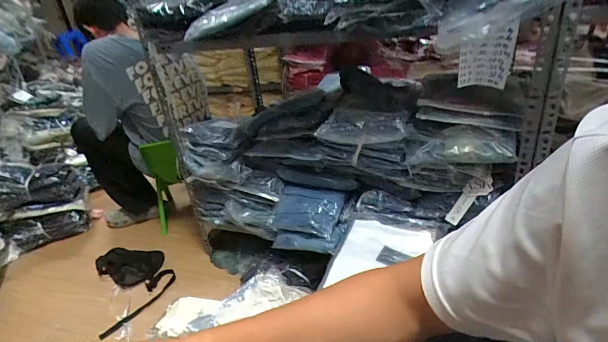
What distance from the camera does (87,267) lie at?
52.74 inches

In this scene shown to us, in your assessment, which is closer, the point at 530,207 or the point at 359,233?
the point at 530,207

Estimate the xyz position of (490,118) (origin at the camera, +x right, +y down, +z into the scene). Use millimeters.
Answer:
(406, -115, 779)

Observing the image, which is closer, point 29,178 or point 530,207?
point 530,207

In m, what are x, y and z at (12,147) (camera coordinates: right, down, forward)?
(-1.529, -0.121, 1.871)

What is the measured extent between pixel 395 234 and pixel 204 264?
72.5 cm

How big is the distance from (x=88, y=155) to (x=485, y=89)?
60.09 inches

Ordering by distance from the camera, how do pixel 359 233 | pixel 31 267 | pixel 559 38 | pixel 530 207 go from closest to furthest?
pixel 530 207 → pixel 559 38 → pixel 359 233 → pixel 31 267

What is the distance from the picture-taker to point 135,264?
52.05 inches

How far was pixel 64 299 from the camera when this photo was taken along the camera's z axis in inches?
47.80

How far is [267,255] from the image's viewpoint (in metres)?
1.177

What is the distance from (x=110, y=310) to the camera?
1150mm

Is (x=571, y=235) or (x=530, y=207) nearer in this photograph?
(x=571, y=235)

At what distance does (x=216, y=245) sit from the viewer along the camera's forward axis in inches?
50.70

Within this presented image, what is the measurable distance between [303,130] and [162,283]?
0.724 metres

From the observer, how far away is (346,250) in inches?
35.26

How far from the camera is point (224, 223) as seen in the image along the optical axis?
119.9cm

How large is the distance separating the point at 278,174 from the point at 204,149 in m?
0.253

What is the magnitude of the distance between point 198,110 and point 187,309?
720 mm

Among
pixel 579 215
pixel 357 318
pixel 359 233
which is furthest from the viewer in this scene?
pixel 359 233

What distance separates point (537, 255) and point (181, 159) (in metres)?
1.071

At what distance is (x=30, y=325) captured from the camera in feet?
3.745

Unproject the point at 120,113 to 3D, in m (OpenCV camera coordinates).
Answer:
(-0.685, -0.213, 1.330)
